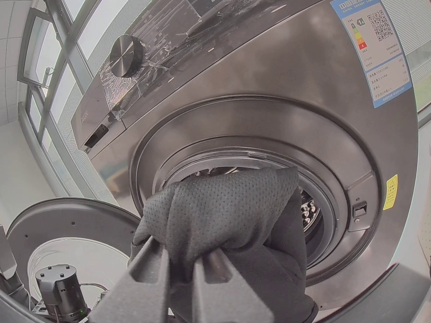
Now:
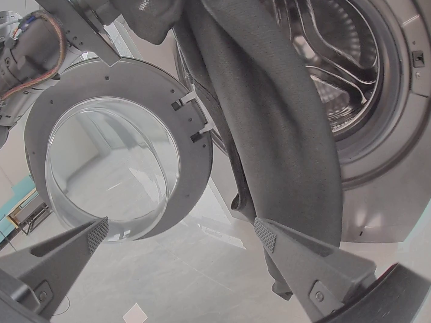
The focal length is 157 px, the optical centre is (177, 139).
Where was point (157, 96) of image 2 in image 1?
[119, 237]
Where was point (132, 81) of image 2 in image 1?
[96, 227]
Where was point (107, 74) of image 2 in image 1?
[74, 220]
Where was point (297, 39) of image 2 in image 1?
hidden
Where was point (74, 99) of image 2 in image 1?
[47, 237]
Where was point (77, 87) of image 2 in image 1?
[48, 228]
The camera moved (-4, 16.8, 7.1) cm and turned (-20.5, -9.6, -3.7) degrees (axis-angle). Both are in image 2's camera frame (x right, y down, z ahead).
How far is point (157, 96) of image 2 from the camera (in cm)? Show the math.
Match in image 1: (119, 237)
Lens distortion: too large to triangulate
Depth by eye ~ 29.1 cm
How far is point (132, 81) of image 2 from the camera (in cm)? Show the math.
Match in image 1: (96, 227)
Lens distortion: too large to triangulate
Depth by eye ~ 27.8 cm
